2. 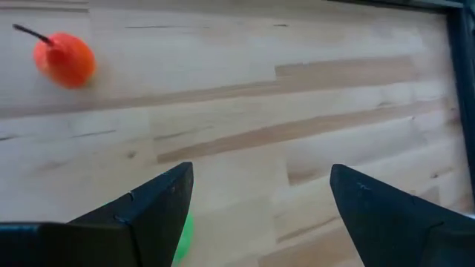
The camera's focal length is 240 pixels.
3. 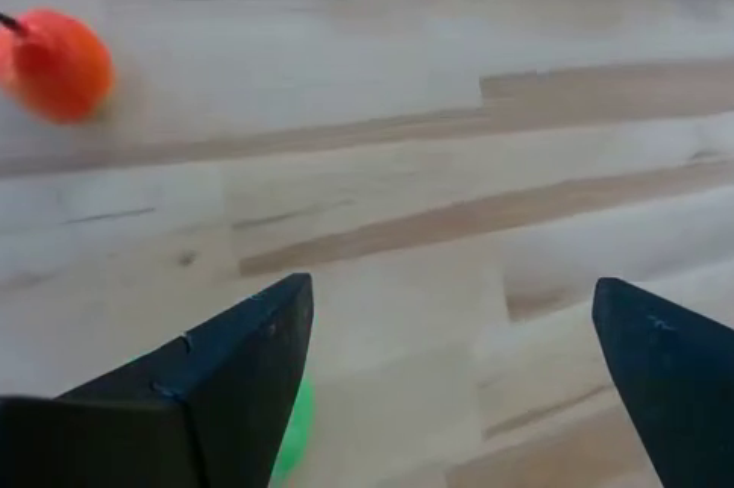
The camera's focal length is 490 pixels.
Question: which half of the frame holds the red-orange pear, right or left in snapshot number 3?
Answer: left

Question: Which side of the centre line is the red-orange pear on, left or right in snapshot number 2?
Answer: left

